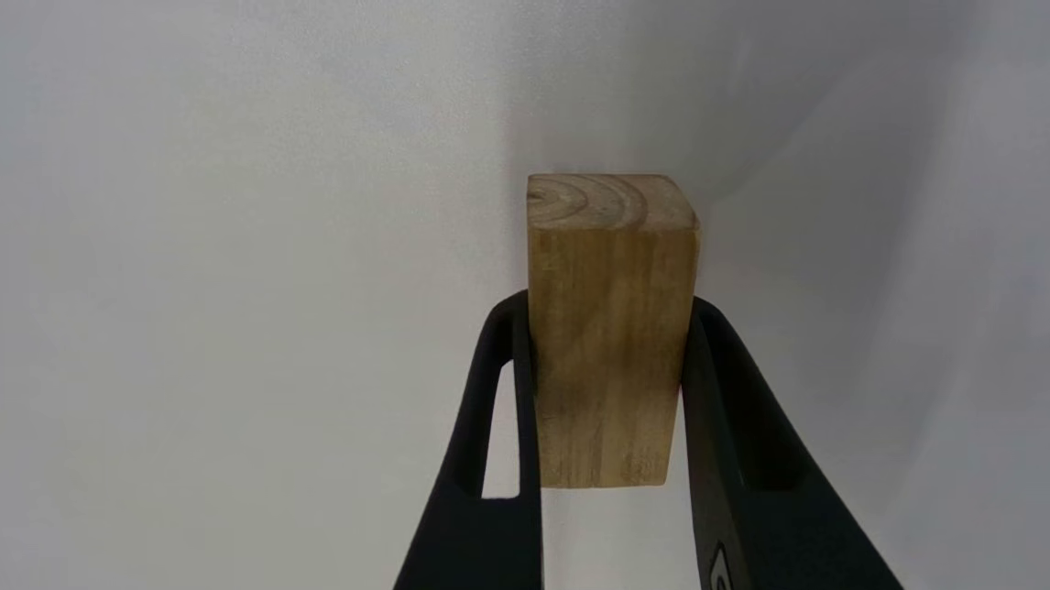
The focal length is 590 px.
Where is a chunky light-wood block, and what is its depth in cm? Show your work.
Location: (609, 330)
Endpoints: (530, 331), (687, 331)
Span in pixels = 687 - 530 = 157 px
Physical span ~ 2.8 cm
Depth = focal length * physical span / span in pixels = 590 * 2.8 / 157 = 10.5 cm
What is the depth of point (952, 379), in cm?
14.7
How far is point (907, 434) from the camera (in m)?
0.16
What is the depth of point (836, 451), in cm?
16.5
